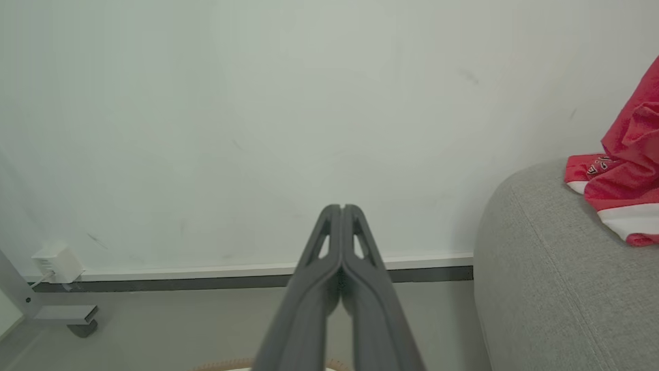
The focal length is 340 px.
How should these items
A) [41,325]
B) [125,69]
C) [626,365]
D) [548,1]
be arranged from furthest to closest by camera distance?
[41,325] > [125,69] > [548,1] > [626,365]

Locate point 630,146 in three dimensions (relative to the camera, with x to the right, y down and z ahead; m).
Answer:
(0.259, -0.034, 0.270)

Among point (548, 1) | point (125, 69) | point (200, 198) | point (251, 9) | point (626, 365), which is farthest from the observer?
point (200, 198)

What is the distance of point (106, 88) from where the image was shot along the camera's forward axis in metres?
0.646

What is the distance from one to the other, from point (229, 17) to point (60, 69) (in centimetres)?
36.3

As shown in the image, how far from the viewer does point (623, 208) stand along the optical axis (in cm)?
27.6

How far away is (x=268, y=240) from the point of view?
76.3cm

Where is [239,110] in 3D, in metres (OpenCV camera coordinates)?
(-0.164, -0.136, 0.620)

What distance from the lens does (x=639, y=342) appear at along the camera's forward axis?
210 mm

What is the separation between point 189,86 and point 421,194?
468 millimetres

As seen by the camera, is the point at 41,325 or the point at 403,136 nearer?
the point at 403,136

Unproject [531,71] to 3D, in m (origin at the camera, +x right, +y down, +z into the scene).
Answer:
(0.311, -0.177, 0.499)

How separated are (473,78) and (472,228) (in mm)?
296

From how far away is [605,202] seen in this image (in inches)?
11.62

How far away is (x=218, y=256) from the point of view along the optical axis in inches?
32.06

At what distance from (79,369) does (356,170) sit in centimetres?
74.4

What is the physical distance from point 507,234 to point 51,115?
0.865m

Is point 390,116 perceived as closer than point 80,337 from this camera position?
Yes

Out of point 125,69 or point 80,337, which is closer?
point 125,69

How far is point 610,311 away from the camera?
0.237m

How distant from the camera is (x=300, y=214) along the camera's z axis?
2.335 feet

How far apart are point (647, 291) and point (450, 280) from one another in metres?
0.503

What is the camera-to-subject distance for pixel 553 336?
0.265 m
